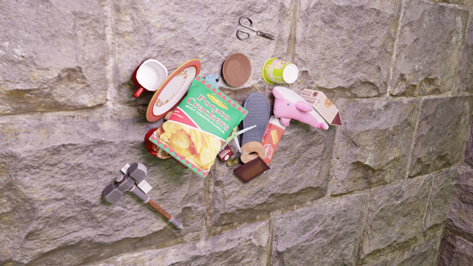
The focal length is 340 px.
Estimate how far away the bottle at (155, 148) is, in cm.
104.8
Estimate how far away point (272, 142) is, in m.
1.310
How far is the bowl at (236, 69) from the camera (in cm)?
117.0
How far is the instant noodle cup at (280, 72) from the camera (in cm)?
123.4
